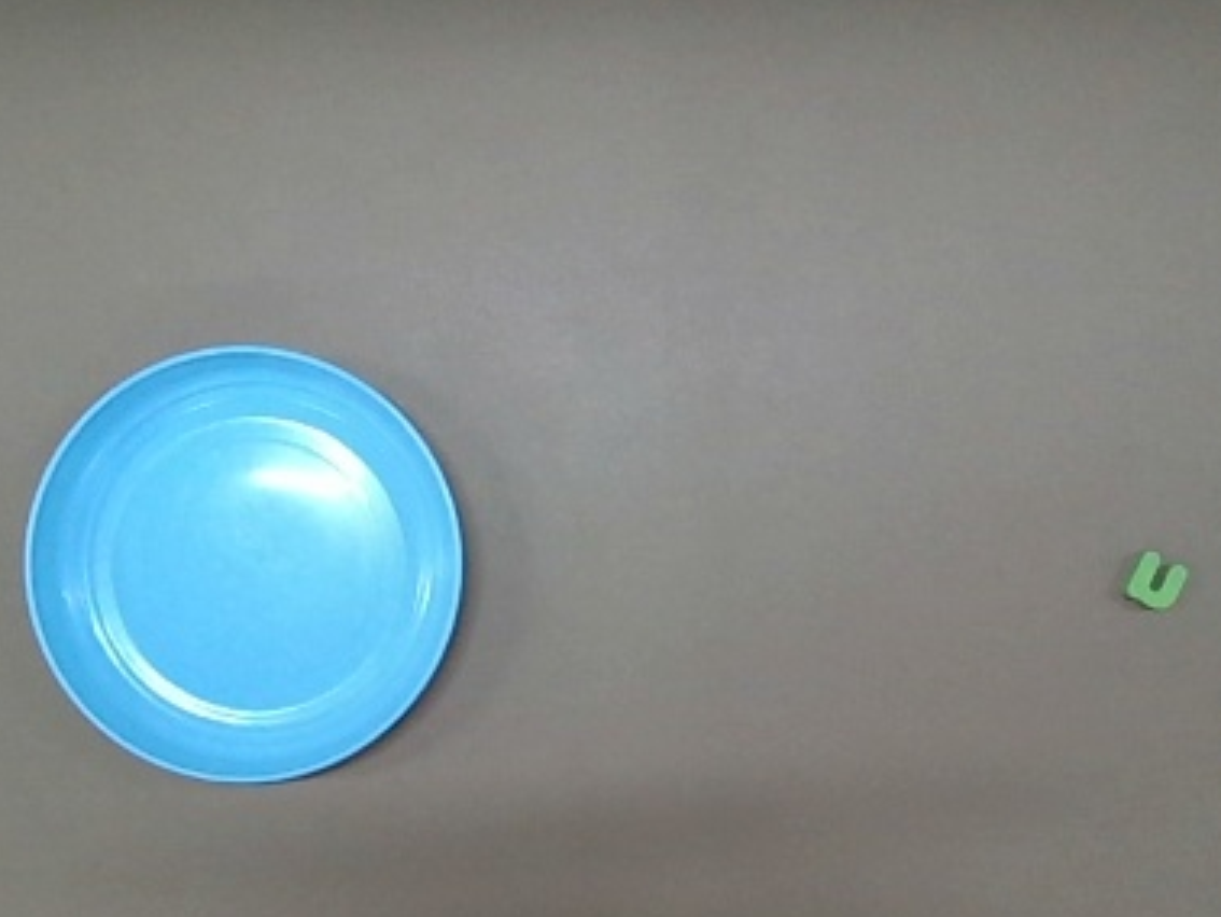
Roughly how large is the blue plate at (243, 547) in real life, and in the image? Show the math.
True size ≈ 19.9 cm
Opposite edges: (243, 347), (243, 783)
Apparent size = 783 − 347 = 436 px
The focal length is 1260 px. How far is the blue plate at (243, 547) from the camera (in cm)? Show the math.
Distance from the camera = focal length × true size / apparent size = 1260 × 19.9 / 436 = 57.5 cm
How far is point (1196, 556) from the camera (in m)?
0.594
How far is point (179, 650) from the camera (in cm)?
58.0
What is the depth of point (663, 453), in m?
0.591
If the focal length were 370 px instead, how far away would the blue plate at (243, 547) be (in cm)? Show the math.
Distance from the camera = focal length × true size / apparent size = 370 × 19.9 / 436 = 16.9 cm
